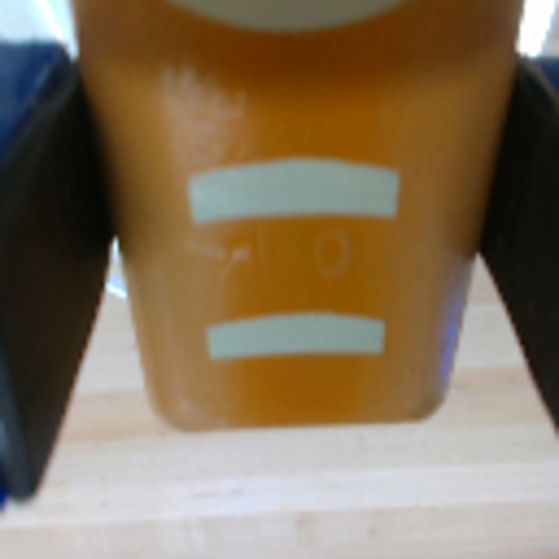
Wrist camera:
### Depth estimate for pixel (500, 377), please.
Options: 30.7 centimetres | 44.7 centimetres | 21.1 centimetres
30.7 centimetres

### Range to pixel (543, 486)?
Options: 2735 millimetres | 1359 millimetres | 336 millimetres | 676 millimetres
336 millimetres

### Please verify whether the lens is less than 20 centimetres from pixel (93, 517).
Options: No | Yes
No

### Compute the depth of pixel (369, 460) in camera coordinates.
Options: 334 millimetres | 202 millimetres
334 millimetres

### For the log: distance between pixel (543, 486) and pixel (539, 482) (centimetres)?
0.4 centimetres

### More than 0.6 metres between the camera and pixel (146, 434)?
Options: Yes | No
No

